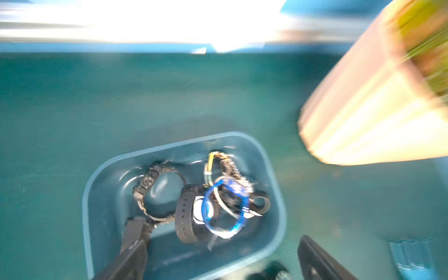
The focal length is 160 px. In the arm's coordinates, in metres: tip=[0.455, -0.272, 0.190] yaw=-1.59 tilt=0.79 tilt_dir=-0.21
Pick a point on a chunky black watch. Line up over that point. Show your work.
Chunky black watch: pixel (187, 216)
Where the gripper would land: (204, 214)
Offset right in the image ≈ -0.024 m
Offset up in the image ≈ -0.001 m
Image right, in the arm's axes = (cos(yaw), sin(yaw)) = (cos(-1.59), sin(-1.59)) = (-0.019, -1.000)
Image up, in the arm's axes = (-sin(yaw), cos(yaw)) = (1.000, -0.019)
Move = offset right × image right + offset up × image up = -0.024 × (-0.019, -1.000) + (-0.001) × (1.000, -0.019) = (-0.001, 0.024) m
New position = tip + move = (0.455, -0.272) + (-0.001, 0.024) = (0.454, -0.248) m
Length of the move = √((-0.001)² + 0.024²) = 0.024 m
Lined up already (within 0.02 m)? 0.024 ≥ 0.02, so no
